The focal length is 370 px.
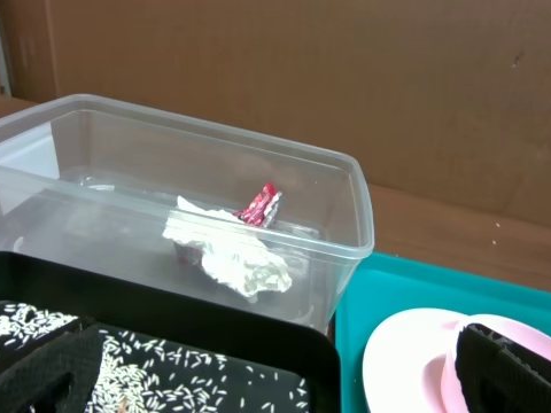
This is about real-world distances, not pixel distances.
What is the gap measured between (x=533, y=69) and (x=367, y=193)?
372 millimetres

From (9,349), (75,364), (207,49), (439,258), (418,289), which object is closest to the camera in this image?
(75,364)

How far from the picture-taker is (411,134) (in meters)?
0.575

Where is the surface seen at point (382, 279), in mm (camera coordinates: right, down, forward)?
(115, 78, 398)

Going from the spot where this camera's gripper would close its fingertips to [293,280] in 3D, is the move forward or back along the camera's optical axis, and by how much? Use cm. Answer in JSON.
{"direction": "forward", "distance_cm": 18.4}

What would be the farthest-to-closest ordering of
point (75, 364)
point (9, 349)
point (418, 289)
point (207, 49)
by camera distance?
1. point (207, 49)
2. point (418, 289)
3. point (9, 349)
4. point (75, 364)

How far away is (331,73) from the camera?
55.3 centimetres

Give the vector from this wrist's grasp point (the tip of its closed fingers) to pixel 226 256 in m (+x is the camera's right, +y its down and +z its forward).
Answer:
(-0.036, 0.003, 0.181)

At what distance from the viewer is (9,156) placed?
1.043 ft

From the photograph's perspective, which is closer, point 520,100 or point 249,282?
point 249,282

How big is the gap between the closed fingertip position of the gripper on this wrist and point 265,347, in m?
0.189

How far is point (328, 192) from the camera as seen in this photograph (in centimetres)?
41.3

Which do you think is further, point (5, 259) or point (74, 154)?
point (74, 154)

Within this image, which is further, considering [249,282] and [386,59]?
[386,59]

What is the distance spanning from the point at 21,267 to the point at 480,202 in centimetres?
62.7

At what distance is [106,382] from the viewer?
0.798ft

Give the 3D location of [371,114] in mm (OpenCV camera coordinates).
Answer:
(147, -142, 570)

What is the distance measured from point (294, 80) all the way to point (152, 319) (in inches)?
16.53

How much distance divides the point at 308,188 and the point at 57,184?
0.246 meters

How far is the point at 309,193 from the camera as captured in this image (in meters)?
0.419

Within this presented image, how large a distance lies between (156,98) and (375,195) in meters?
0.396

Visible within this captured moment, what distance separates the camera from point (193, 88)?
0.608m

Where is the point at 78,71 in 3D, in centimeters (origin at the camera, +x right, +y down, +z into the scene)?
(-33.6, -23.0, 63.7)

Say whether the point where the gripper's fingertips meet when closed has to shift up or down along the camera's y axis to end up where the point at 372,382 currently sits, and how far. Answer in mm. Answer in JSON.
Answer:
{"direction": "down", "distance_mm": 89}

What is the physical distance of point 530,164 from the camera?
1.857 ft

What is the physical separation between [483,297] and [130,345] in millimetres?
363

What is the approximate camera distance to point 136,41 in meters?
0.590
